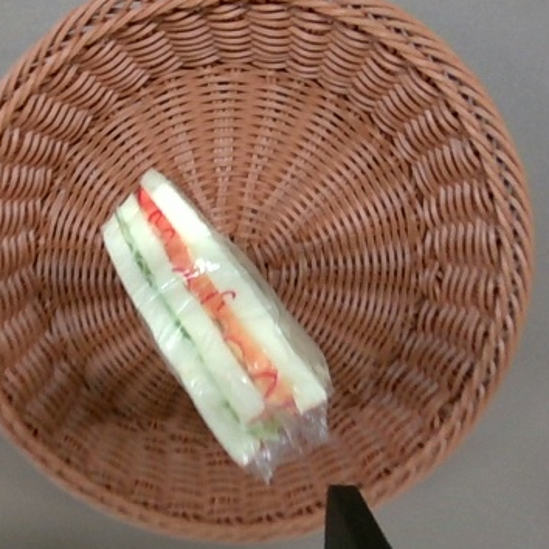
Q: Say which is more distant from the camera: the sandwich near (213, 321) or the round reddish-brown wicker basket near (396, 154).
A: The round reddish-brown wicker basket, I'd say.
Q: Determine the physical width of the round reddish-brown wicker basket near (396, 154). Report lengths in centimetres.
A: The round reddish-brown wicker basket near (396, 154): about 29.0 cm.
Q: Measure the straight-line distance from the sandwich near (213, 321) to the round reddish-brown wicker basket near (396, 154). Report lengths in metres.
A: I'd say 0.144 m.
